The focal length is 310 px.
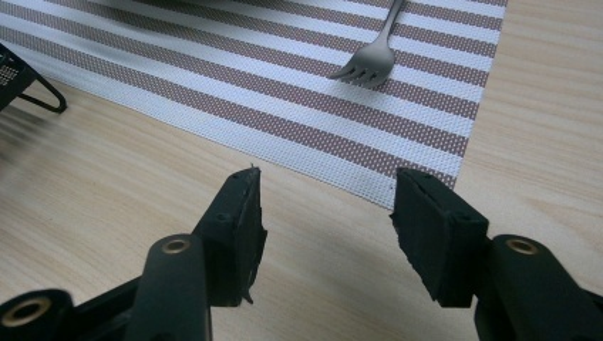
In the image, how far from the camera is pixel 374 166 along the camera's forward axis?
14.4 cm

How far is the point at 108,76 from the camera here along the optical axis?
193mm

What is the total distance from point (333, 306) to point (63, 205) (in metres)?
0.14

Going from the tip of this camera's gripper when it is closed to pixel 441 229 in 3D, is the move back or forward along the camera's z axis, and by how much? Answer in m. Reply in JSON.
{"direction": "back", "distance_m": 0.041}

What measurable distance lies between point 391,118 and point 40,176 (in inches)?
7.32

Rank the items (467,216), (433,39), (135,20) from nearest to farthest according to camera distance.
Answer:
1. (467,216)
2. (433,39)
3. (135,20)

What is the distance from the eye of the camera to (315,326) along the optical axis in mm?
117

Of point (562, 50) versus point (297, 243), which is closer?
point (297, 243)

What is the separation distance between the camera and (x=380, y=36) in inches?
7.06

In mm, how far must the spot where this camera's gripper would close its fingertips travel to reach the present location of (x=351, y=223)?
29

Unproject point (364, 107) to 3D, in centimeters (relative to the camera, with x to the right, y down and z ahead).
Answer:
(3.4, -3.3, 16.1)

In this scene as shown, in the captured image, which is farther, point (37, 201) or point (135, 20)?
point (135, 20)

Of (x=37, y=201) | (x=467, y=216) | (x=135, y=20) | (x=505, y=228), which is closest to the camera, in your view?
(x=467, y=216)

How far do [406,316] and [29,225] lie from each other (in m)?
0.18

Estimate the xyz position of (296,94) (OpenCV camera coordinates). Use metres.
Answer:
(-0.002, -0.042, 0.169)

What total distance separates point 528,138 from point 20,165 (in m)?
0.26

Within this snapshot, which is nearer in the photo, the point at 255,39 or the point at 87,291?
the point at 87,291

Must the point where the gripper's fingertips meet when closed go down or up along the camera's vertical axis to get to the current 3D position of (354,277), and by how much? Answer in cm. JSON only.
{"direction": "down", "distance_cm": 3.4}

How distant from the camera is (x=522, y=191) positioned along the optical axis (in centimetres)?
13.2

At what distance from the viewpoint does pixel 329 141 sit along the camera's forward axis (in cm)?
15.3

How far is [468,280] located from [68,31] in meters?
0.28

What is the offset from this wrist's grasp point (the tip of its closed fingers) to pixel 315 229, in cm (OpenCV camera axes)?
(-0.3, 1.7, 2.2)

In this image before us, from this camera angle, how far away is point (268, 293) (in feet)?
0.41

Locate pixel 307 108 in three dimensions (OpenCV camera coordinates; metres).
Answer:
(0.004, -0.033, 0.164)

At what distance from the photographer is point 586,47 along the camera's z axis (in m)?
0.16

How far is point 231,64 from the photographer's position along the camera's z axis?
0.18 m

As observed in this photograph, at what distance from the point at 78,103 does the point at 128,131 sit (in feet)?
0.15
